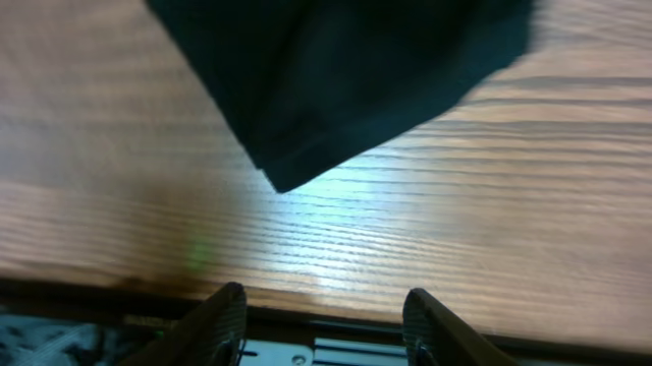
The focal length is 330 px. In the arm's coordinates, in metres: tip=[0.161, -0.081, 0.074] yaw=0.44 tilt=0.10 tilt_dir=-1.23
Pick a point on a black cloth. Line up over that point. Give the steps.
Black cloth: at (327, 72)
Where the gripper would land: (327, 162)
Offset right in the image: about -0.001 m
Offset up in the image: about 0.043 m
Image right, in the arm's axes = (cos(yaw), sin(yaw)) = (cos(0.44), sin(0.44)) = (0.905, 0.426)
Image up, in the arm's axes = (-sin(yaw), cos(yaw)) = (-0.426, 0.905)
Move = offset right * image right + offset up * image up = -0.001 * (0.905, 0.426) + 0.043 * (-0.426, 0.905) = (-0.019, 0.038) m
Target = tip + move = (0.161, -0.081) + (-0.019, 0.038) = (0.142, -0.043) m
Length of the move = sqrt((-0.019)^2 + 0.038^2) = 0.042 m
Lined up before the move (within 0.02 m)? 0.042 >= 0.02, so no
